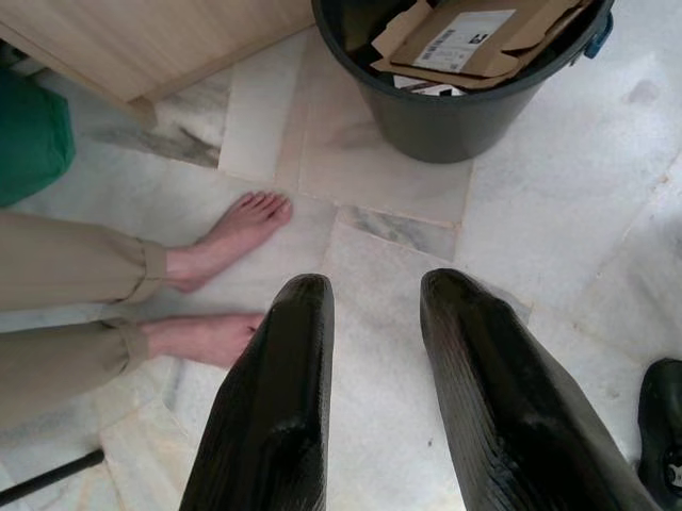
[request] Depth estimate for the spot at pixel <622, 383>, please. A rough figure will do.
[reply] ~60 cm.
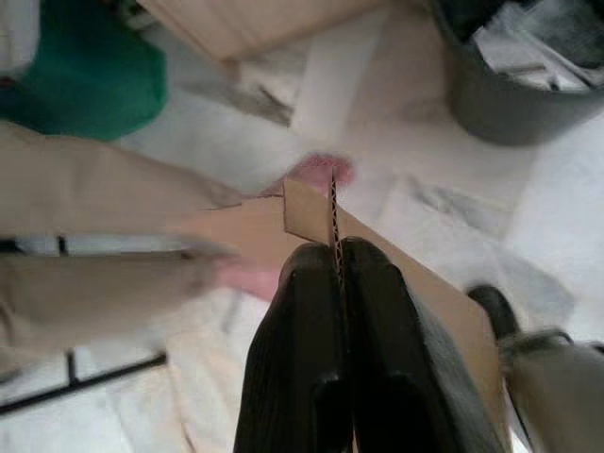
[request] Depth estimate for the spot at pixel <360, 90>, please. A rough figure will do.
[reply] ~72 cm.
